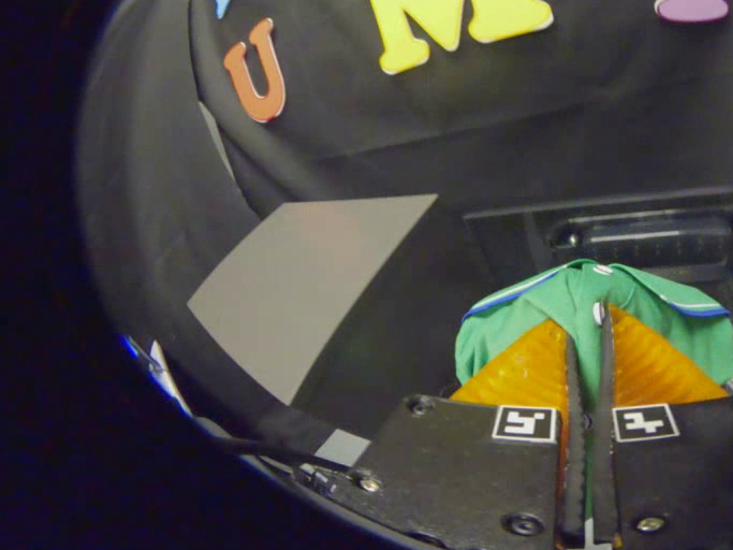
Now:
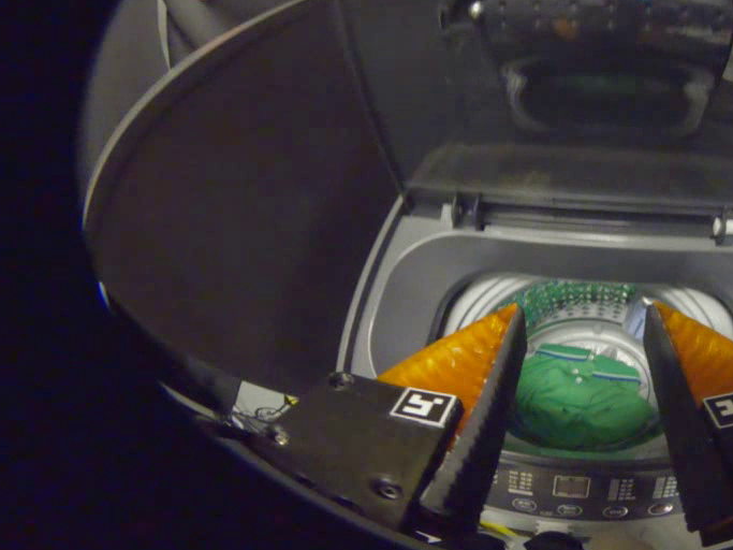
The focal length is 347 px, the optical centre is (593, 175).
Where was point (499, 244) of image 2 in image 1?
hidden
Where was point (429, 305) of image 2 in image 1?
hidden
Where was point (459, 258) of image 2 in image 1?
hidden
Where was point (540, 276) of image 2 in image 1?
hidden
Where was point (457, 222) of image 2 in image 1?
hidden
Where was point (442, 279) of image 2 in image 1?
hidden
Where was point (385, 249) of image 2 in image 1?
hidden
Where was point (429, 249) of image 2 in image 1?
hidden
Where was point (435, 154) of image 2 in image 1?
hidden
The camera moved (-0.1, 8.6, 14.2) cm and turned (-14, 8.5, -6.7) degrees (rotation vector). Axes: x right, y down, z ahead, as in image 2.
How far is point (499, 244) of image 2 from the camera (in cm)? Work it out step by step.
Match in image 1: hidden, so can't triangulate
Depth by eye ≈ 27.1 cm
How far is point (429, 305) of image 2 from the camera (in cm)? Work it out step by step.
Match in image 1: hidden, so can't triangulate
Depth by eye ≈ 24.8 cm
